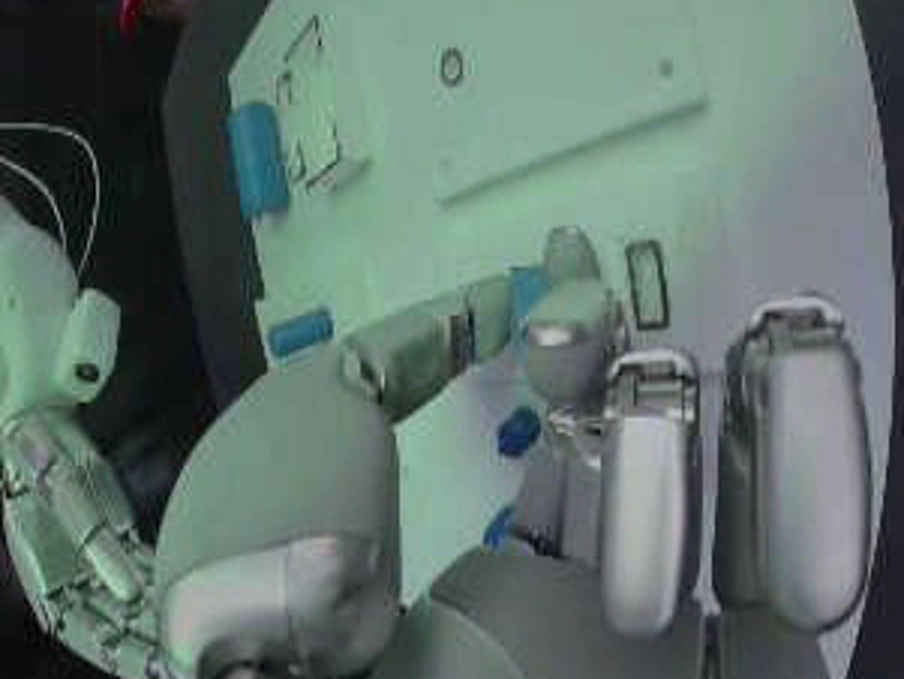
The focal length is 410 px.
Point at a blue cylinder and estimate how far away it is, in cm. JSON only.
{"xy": [253, 133], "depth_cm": 23.5}
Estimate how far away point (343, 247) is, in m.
0.224
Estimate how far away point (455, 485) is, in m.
0.208
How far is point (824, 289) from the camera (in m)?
0.095
